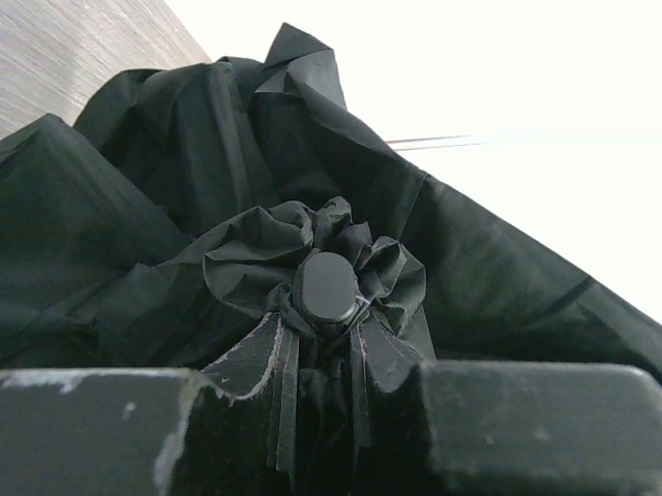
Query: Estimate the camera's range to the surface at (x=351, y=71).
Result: approximately 27.5 inches
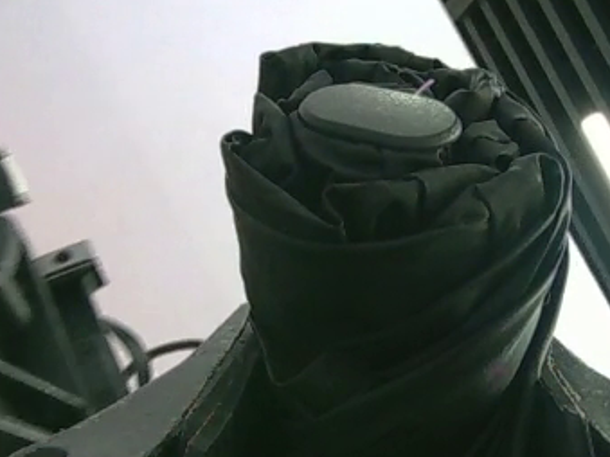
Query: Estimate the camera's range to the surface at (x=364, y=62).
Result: approximately 4.6 inches
